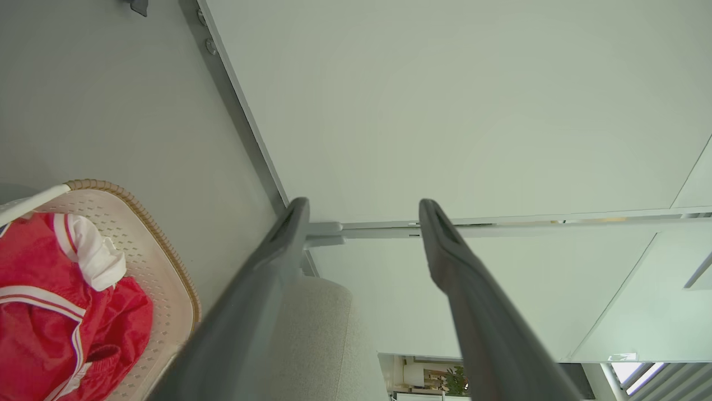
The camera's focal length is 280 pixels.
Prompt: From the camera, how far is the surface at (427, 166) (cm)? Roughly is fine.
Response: Roughly 75 cm.

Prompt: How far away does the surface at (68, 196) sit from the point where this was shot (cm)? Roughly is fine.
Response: Roughly 30 cm.

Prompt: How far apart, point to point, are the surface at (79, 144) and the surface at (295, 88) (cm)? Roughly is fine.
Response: Roughly 42 cm.

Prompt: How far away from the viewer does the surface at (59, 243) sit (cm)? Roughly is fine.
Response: Roughly 31 cm.

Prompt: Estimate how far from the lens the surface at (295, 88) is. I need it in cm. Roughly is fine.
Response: Roughly 65 cm.

